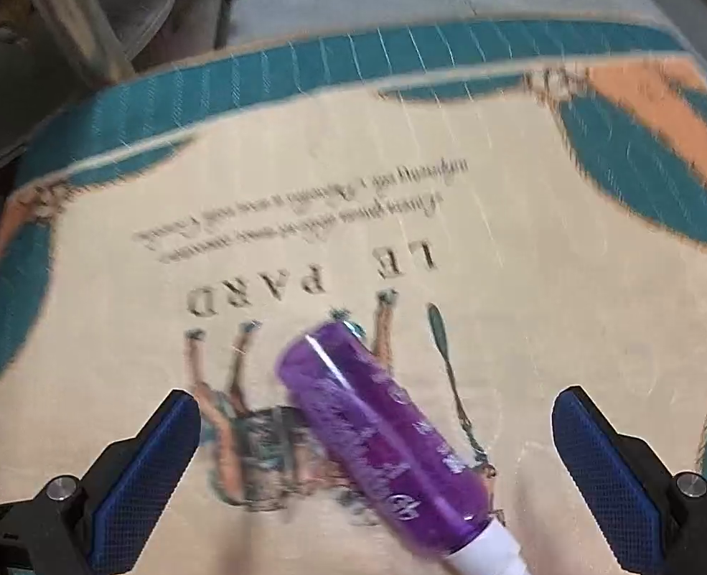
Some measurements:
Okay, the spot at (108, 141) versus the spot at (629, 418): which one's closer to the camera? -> the spot at (629, 418)
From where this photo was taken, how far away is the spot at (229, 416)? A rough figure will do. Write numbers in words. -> seven inches
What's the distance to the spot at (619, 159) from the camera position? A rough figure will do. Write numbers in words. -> eight inches
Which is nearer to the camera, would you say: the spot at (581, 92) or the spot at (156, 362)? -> the spot at (156, 362)
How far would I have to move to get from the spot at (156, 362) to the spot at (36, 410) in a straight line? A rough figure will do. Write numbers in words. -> three inches
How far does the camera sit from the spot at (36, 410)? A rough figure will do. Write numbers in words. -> seven inches
